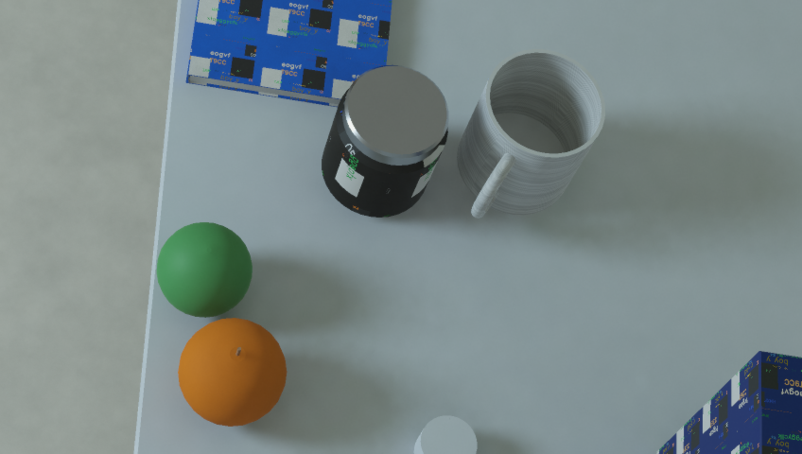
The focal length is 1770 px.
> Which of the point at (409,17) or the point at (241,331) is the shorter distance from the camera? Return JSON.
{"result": "point at (241,331)"}
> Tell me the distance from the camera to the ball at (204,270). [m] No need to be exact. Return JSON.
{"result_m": 1.2}
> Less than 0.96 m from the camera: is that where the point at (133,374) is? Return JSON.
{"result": false}
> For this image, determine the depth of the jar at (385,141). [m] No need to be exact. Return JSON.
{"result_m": 1.2}
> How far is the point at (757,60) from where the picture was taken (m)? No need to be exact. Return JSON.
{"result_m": 1.4}
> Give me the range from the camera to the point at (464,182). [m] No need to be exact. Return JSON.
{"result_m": 1.3}
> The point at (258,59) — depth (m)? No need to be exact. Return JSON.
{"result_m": 1.3}
